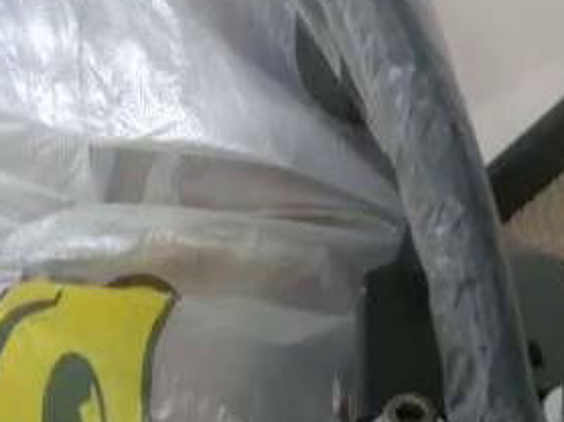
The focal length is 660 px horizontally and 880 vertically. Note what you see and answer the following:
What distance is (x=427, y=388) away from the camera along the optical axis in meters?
0.093

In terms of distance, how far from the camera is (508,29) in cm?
45.7

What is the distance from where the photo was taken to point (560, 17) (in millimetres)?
456

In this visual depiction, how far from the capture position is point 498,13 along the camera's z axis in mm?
448

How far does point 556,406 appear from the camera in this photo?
0.286ft

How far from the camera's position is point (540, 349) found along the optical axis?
9.6cm

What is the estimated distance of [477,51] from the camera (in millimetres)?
463
